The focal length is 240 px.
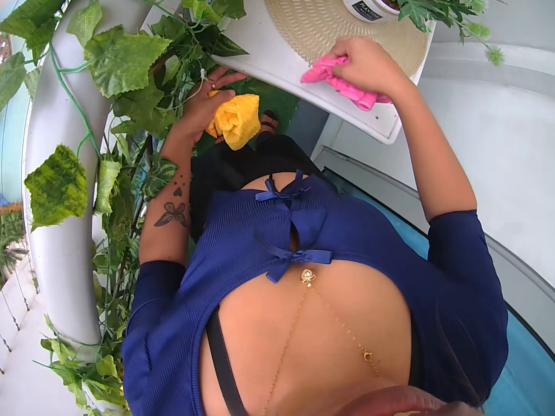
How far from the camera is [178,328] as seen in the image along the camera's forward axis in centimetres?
16.1

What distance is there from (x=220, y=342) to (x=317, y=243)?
115 mm

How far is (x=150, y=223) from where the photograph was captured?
314 mm

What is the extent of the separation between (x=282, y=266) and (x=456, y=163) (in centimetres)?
26.8

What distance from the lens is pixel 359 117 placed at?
1.325 feet

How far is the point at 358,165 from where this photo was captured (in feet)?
3.383

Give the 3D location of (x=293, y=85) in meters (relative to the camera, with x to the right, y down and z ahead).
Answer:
(0.027, -0.203, 0.354)

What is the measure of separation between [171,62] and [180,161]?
0.150 meters

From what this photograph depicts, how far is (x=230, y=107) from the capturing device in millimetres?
335

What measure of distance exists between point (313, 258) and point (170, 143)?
25.5cm

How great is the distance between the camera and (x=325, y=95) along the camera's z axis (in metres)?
0.377

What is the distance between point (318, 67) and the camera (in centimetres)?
29.3

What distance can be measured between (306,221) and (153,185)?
0.223m

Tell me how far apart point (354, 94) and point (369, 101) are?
0.076 feet

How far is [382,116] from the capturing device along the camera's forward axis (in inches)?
16.26

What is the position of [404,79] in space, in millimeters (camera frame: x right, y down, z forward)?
(154, -156, 225)

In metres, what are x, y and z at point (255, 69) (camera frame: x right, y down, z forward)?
(-0.035, -0.219, 0.328)

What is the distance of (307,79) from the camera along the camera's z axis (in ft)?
1.023
